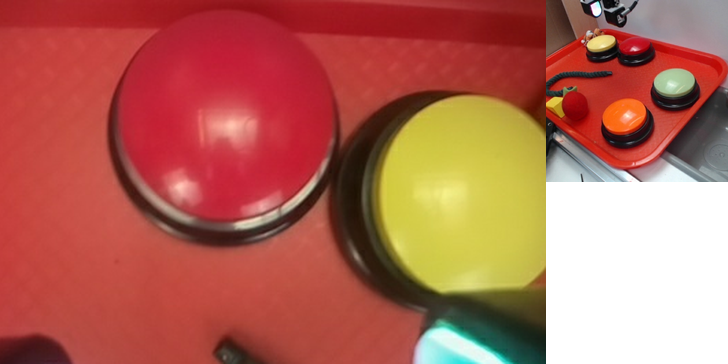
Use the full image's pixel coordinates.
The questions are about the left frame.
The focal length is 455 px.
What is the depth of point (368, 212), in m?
0.156
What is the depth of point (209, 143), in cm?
14.2
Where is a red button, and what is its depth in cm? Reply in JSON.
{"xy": [225, 116], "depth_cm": 14.2}
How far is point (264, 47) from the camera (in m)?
0.147
